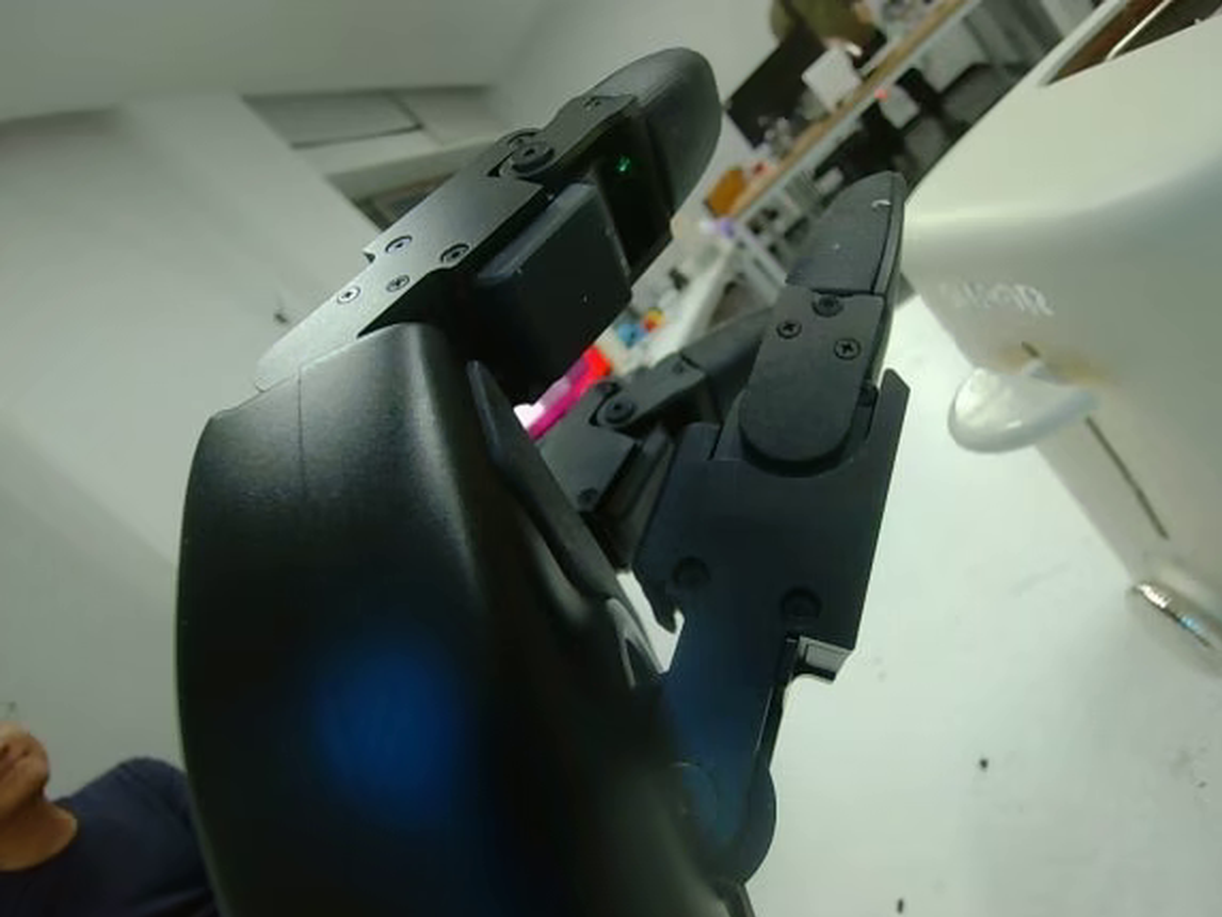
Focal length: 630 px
From the camera, how far is the white lever @ (1003, 410)? A rough figure will do. By my estimate, the white lever @ (1003, 410) is 14 cm from the camera.
How long is the white lever @ (1003, 410), measured along its longest visible side? A rough figure will do. A ruler laid along the white lever @ (1003, 410) would read about 3 cm.
